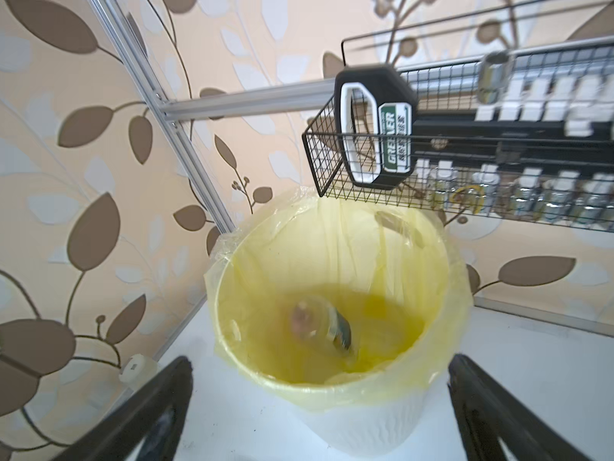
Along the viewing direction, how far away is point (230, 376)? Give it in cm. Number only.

55.1

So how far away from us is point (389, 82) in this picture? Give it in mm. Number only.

222

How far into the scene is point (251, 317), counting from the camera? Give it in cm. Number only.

35.6

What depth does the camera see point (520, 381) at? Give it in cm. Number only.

40.3

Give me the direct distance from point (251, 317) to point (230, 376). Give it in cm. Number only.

27.3

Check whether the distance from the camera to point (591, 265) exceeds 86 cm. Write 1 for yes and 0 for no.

0

